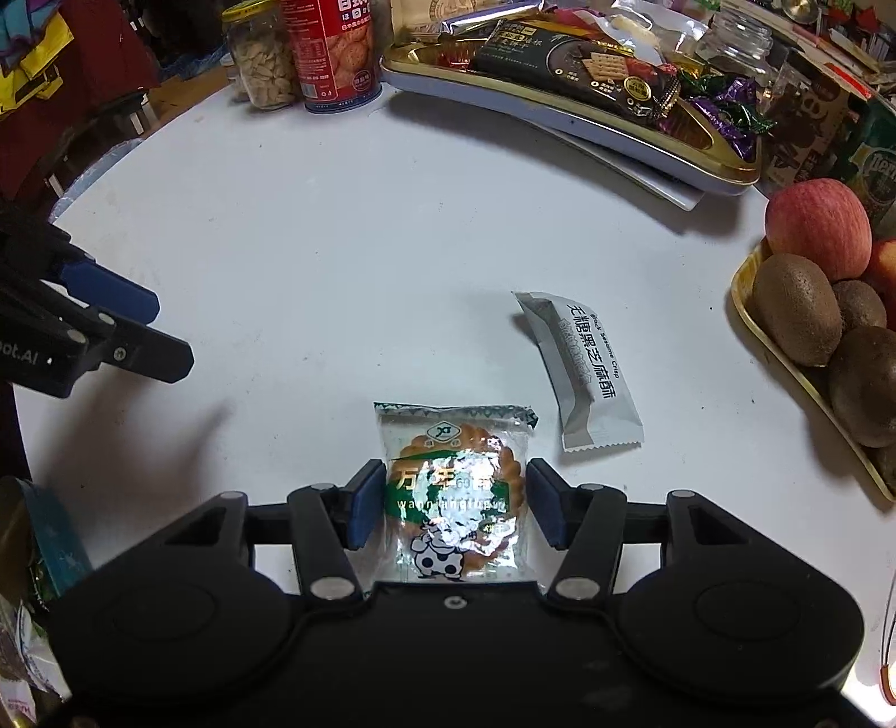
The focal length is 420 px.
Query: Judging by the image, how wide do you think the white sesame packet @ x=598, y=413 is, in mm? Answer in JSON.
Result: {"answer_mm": 30}
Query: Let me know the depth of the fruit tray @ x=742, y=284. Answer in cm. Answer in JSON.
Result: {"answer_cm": 19.8}
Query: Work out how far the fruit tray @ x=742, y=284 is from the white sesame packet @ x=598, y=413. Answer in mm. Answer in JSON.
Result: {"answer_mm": 133}
